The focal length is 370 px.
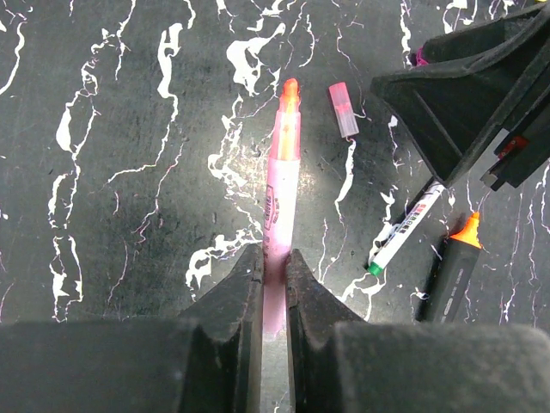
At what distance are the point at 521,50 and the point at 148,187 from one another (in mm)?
219

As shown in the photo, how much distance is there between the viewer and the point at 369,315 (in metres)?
0.288

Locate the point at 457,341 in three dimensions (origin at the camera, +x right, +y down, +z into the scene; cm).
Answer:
(1.6, 1.2, 3.2)

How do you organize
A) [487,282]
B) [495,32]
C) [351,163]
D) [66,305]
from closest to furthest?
[495,32] → [66,305] → [351,163] → [487,282]

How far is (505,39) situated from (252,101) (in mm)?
158

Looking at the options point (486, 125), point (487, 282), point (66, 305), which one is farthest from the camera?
point (487, 282)

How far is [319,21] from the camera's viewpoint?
277mm

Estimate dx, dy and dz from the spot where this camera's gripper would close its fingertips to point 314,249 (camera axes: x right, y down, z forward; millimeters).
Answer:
(29, 13, 129)

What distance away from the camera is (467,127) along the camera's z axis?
0.183m

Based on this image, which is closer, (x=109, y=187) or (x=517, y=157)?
(x=517, y=157)

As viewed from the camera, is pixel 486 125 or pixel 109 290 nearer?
pixel 486 125

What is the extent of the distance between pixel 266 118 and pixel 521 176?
0.539ft

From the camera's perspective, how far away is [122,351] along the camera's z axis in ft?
0.107

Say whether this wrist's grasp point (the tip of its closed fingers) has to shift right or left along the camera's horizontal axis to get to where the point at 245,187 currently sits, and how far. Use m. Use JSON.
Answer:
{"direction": "left", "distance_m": 0.021}

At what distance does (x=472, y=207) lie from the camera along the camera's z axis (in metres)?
0.305

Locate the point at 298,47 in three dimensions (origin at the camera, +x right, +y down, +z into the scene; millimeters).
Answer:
(17, -117, 274)

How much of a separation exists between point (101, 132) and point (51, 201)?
5.6 centimetres

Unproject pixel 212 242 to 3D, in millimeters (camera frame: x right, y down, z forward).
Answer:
(-44, 25, 264)

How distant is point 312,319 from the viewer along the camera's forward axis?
0.256ft

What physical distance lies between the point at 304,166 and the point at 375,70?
0.311ft

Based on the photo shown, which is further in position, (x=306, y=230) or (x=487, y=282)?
(x=487, y=282)

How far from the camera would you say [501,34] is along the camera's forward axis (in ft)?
0.648

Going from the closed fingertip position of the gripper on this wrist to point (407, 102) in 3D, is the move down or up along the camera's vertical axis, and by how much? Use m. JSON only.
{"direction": "up", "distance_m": 0.077}

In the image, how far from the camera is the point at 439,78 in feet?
0.595

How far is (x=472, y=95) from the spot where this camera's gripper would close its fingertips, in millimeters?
117

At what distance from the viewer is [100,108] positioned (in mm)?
248

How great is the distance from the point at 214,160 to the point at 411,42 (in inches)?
7.14
